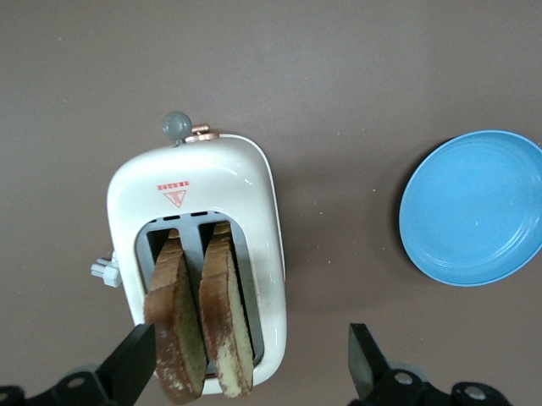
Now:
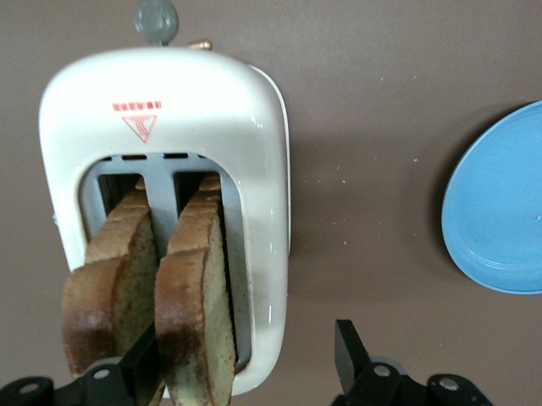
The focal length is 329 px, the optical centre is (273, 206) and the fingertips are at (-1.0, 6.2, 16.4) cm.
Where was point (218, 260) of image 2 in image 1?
[233, 280]
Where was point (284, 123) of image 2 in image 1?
[268, 175]
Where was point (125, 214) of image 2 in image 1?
[169, 256]
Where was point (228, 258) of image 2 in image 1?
[240, 279]
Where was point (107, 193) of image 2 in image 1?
[152, 244]
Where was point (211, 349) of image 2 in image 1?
[237, 337]
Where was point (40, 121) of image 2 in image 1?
[107, 201]
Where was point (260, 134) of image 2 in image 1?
[253, 192]
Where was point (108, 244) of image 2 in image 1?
[163, 276]
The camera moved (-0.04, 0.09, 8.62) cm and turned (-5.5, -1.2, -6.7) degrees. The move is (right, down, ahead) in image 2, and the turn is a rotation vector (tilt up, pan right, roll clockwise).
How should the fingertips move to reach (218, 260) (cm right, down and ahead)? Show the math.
In image 1: (233, 280)
Lens distortion: small
With the camera's turn undone = (233, 280) rotated by (5.5, 1.2, 6.7) degrees = (234, 243)
Disparity in y = 243 - 260 = -17 px
Pixels from centre = 243 - 206 = 37 px
Depth = (focal length × move down - pixels from centre × move ahead) / disparity = (329 × 0.09 - 37 × 8.62) / (-17) = (29.61 - 318.94) / (-17) = -289.33 / (-17) = 17.0 cm
Right of the camera = (x - centre x) × depth / focal length = (218 - 273) × 17.0 / 329 = -2.8 cm
Down from the camera = (y - centre y) × depth / focal length = (260 - 206) × 17.0 / 329 = 2.8 cm
Offset = (right, down, depth) - fingertips = (-2.8, 2.8, 17.0) - (-1.0, 6.2, 16.4) = (-1.8, -3.4, 0.6) cm
Between the fingers? no
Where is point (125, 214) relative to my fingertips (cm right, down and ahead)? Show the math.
In image 1: (169, 256)
Lens distortion: small
With the camera's turn undone = (169, 256) rotated by (5.5, 1.2, 6.7) degrees = (174, 212)
Disparity in x = 174 - 125 = 49 px
Pixels from centre = 174 - 273 = -99 px
Depth = (focal length × move right - pixels from centre × move ahead) / disparity = (329 × (-0.04) - (-99) × 8.62) / 49 = (-13.16 - (-853.38)) / 49 = 840.22 / 49 = 17.1 cm
Right of the camera = (x - centre x) × depth / focal length = (125 - 273) × 17.1 / 329 = -7.7 cm
Down from the camera = (y - centre y) × depth / focal length = (214 - 206) × 17.1 / 329 = 0.4 cm
Offset = (right, down, depth) - fingertips = (-7.7, 0.4, 17.1) - (-1.0, 6.2, 16.4) = (-6.7, -5.8, 0.7) cm
Between the fingers? no
